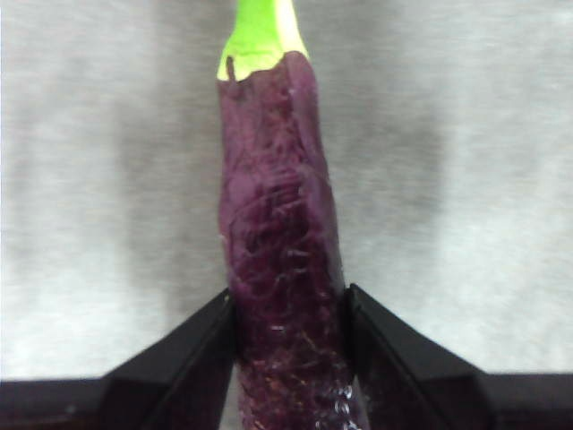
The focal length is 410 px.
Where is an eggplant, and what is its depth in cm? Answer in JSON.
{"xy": [282, 241], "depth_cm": 10.5}
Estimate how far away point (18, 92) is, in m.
0.131
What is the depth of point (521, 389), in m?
0.055
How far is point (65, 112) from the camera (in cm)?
13.3
